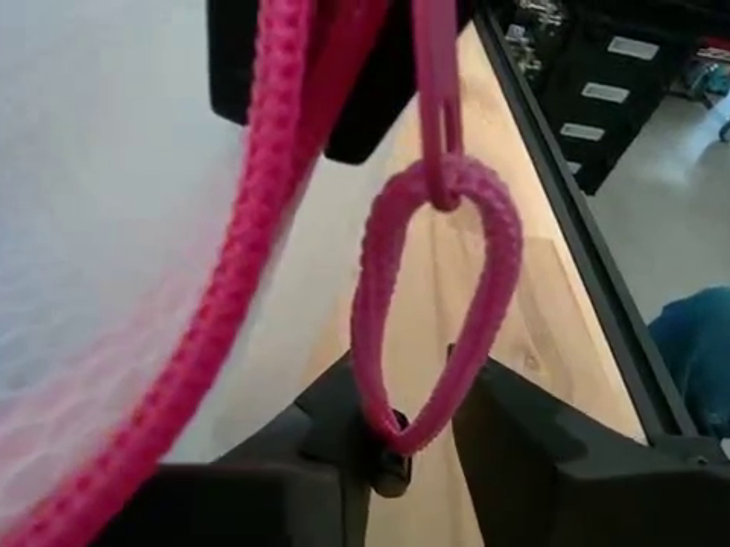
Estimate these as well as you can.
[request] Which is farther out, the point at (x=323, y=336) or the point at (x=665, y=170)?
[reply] The point at (x=665, y=170).
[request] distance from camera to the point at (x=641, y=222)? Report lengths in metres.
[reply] 1.727 metres.
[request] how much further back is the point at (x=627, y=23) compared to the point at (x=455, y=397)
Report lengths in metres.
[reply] 0.352 metres.
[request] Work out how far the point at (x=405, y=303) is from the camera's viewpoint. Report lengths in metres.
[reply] 0.167 metres.
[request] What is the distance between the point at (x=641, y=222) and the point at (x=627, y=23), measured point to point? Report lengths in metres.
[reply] 1.503 metres.
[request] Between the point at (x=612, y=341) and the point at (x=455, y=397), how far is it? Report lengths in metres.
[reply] 0.129 metres.
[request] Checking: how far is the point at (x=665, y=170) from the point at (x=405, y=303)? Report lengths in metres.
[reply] 2.284 metres.
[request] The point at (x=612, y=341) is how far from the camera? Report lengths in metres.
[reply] 0.176 metres.
